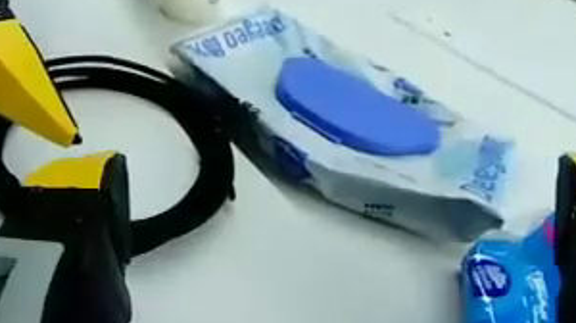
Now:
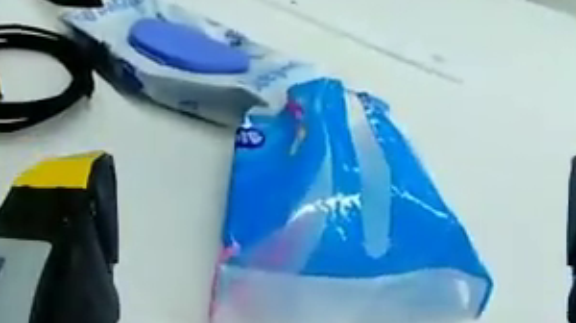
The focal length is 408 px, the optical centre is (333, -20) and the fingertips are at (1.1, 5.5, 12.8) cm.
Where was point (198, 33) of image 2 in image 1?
[364, 84]
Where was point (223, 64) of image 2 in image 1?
[413, 143]
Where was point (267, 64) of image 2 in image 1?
[460, 139]
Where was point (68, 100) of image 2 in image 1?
[206, 210]
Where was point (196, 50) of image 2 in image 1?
[377, 122]
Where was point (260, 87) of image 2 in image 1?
[487, 193]
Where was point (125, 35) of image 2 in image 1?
[272, 87]
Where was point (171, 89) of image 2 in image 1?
[357, 186]
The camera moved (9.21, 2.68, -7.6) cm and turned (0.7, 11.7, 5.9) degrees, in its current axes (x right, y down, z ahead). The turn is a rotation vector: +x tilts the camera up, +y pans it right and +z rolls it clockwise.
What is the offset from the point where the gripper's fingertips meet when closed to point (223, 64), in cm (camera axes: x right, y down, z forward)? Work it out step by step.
Same point in image 1: (413, 143)
Lens distortion: too large to triangulate
Depth by eye: about 28.9 cm
Right of the camera: about -8.1 cm
Down from the camera: about 6.2 cm
Offset = (right, down, depth) - fingertips = (-8.1, 6.2, 28.9) - (1.1, 5.5, 12.8) = (-9.2, 0.7, 16.1) cm
Between the fingers? no
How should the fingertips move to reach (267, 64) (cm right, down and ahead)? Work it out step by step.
Same point in image 1: (460, 139)
Lens distortion: too large to triangulate
Depth by eye: about 31.5 cm
Right of the camera: about -5.2 cm
Down from the camera: about 6.7 cm
Offset = (right, down, depth) - fingertips = (-5.2, 6.7, 31.5) - (1.1, 5.5, 12.8) = (-6.3, 1.2, 18.7) cm
Between the fingers? no
